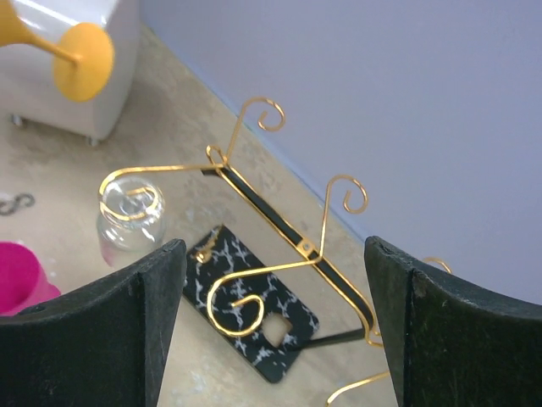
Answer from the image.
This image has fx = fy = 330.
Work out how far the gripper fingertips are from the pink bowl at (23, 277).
Approximately 16.4 in.
